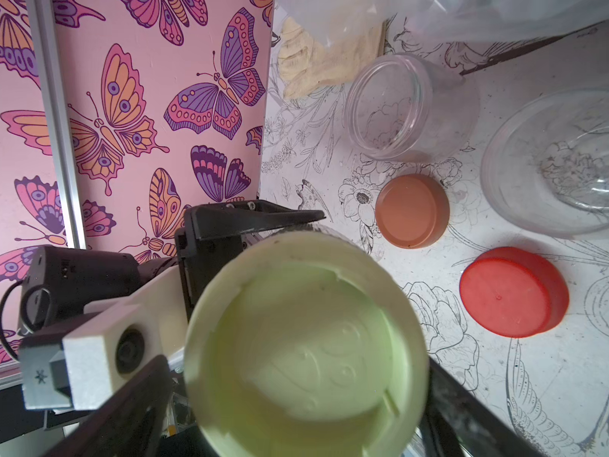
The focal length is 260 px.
<question>Which object, the surface at (432, 267) or the surface at (434, 414), has more distance to the camera?</question>
<answer>The surface at (432, 267).</answer>
<question>Estimate how far from the lens the surface at (224, 351) is.</question>
<answer>0.084 m.</answer>
<question>What depth does the camera see the surface at (527, 113) at?</question>
<answer>0.134 m.</answer>
<question>Roughly how far is the surface at (432, 267) from the surface at (108, 326) in the actual scene?</question>
<answer>0.310 m.</answer>
